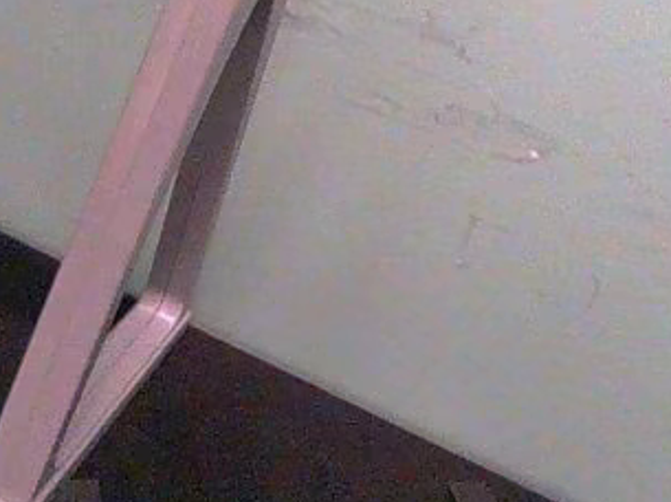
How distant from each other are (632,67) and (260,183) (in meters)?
0.170

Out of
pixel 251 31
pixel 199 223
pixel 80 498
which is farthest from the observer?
pixel 199 223

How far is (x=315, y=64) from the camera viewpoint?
0.393 meters

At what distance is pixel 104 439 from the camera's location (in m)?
0.347

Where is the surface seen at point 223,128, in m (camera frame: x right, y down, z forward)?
(-0.046, -0.050, 0.349)

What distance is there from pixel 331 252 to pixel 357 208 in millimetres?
26

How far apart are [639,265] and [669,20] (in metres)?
0.106

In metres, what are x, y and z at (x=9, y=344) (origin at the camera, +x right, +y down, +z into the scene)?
(-0.144, 0.042, 0.371)

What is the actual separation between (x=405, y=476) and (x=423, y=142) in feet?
0.509

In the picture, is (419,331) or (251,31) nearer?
(251,31)

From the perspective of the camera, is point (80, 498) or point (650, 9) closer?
point (80, 498)

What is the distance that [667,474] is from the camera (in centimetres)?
43.5

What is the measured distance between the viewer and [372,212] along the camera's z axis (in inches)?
16.28

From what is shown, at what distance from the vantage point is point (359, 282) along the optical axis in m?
0.428

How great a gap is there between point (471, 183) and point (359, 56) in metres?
0.077

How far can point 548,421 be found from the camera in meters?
0.436

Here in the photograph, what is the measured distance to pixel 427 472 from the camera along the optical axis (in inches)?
16.60

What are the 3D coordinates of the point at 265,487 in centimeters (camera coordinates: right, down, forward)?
(-3.0, 9.9, 36.4)

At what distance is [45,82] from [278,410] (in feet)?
0.654

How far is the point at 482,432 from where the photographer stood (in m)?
0.444

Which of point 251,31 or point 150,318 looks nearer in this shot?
point 251,31

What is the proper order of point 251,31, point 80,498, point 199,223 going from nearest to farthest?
point 80,498, point 251,31, point 199,223

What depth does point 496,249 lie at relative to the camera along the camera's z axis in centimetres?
41.1
